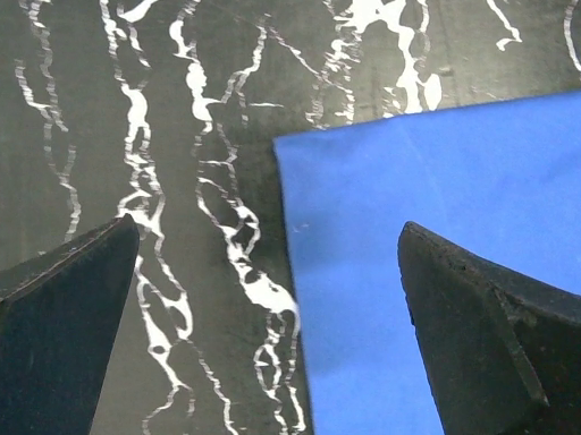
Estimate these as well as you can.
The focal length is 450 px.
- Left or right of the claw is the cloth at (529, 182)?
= right
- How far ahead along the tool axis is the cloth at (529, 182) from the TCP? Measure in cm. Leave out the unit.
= 4.7
